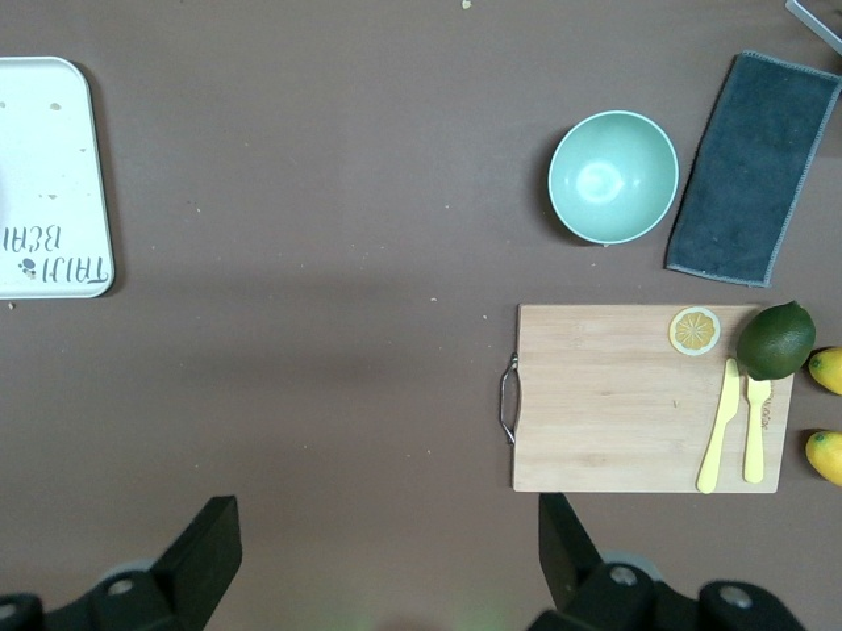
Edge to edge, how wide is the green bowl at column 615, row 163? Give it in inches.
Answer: The green bowl at column 615, row 163: about 5.3 in.
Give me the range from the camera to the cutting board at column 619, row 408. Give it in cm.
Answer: 61.0 cm from the camera.
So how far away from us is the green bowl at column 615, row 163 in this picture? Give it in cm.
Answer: Its depth is about 55.5 cm.
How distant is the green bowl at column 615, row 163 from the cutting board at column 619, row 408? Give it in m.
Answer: 0.284 m
